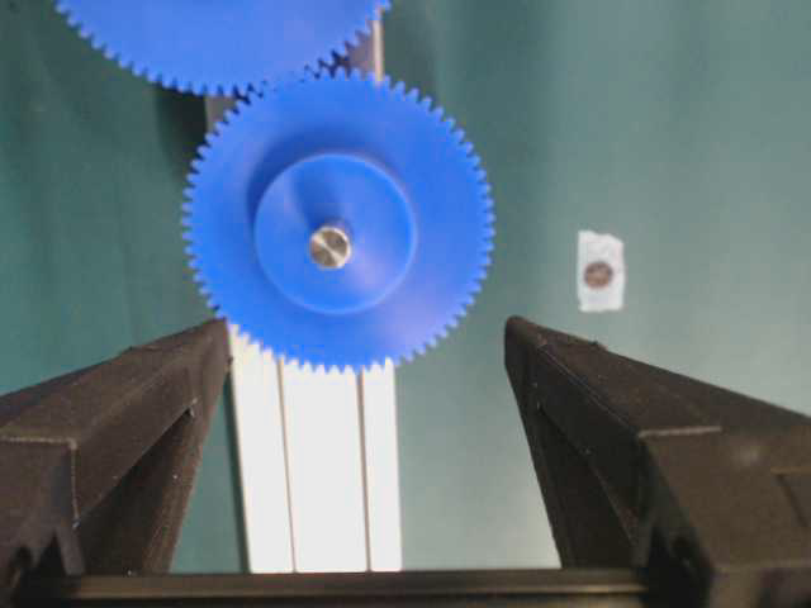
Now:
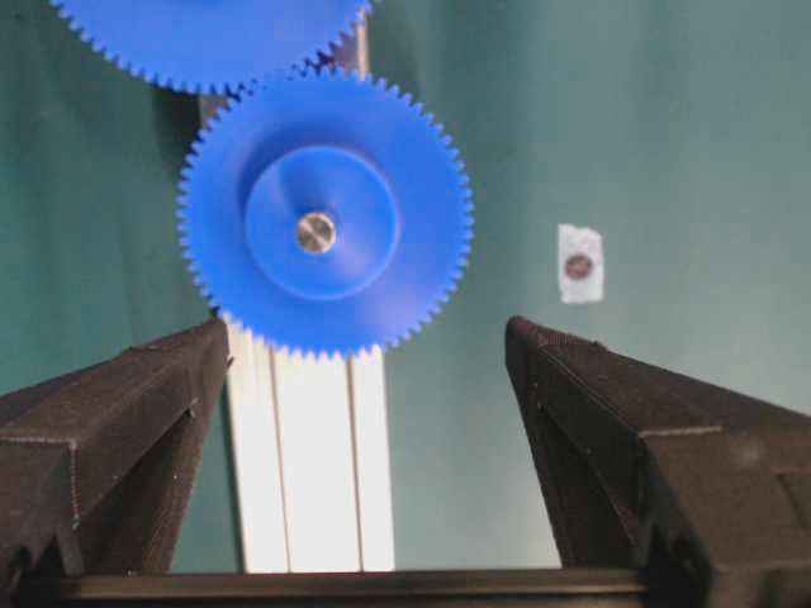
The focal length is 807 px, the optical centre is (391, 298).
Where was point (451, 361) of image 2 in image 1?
[464, 370]
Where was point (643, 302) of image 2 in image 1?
[663, 311]
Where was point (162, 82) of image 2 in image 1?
[167, 83]
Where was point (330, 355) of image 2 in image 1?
[341, 369]
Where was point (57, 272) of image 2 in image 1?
[56, 275]
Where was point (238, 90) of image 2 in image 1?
[248, 92]
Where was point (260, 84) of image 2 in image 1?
[270, 86]
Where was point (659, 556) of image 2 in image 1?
on the gripper
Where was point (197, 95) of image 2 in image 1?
[203, 96]
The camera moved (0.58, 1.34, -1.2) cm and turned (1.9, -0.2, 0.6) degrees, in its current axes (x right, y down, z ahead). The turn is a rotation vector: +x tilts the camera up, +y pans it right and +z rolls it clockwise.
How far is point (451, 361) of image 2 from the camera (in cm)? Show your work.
Match in image 1: (464, 370)
Lens distortion: small
Without the rotation = (464, 370) rotated by (-1.9, 0.2, -0.6) degrees = (468, 396)
Parallax in y = 396 - 361 = 35 px
Pixels from centre = 396 - 298 = 98 px
Depth = (focal length * move down - pixels from centre * move ahead) / parallax = (807 * 1.34 - 98 * (-1.2)) / 35 = (1081.38 - (-117.6)) / 35 = 1198.98 / 35 = 34.3 cm
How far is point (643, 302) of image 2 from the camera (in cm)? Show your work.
Match in image 1: (663, 311)
Lens distortion: small
Without the rotation = (663, 311) rotated by (-1.9, 0.2, -0.6) degrees = (667, 335)
Parallax in y = 335 - 302 = 33 px
Pixels from centre = 335 - 298 = 37 px
Depth = (focal length * move down - pixels from centre * move ahead) / parallax = (807 * 1.34 - 37 * (-1.2)) / 33 = (1081.38 - (-44.4)) / 33 = 1125.78 / 33 = 34.1 cm
